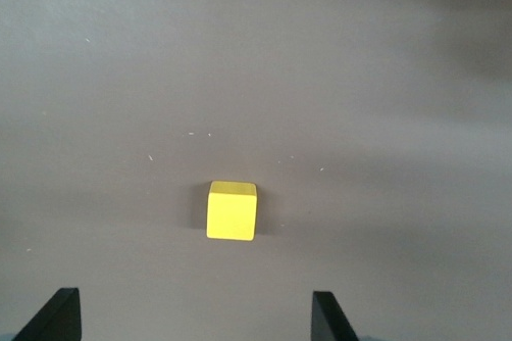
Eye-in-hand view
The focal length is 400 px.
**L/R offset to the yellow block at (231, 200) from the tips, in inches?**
right 0.7 in

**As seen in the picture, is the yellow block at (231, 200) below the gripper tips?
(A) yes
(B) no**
B

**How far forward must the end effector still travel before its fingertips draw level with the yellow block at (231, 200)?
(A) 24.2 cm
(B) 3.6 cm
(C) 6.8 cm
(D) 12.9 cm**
A

